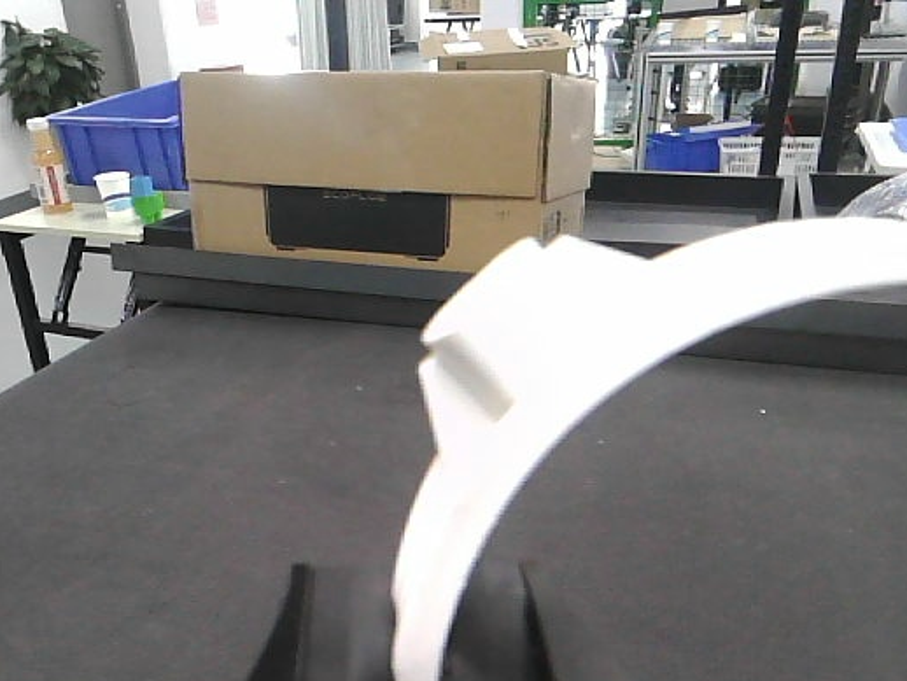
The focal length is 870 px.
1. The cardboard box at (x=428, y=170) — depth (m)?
The distance between the lens and the cardboard box at (x=428, y=170) is 1.017 m.
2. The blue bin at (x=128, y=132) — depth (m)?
The distance between the lens and the blue bin at (x=128, y=132) is 1.803 m.
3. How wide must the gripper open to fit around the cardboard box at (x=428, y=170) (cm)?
In reality, the cardboard box at (x=428, y=170) is 22.2 cm wide.
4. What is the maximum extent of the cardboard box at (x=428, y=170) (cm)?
The real-world length of the cardboard box at (x=428, y=170) comes to approximately 51.6 cm.
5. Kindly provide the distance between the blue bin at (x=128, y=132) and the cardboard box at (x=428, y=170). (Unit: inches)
The distance separating the blue bin at (x=128, y=132) and the cardboard box at (x=428, y=170) is roughly 40.4 in.
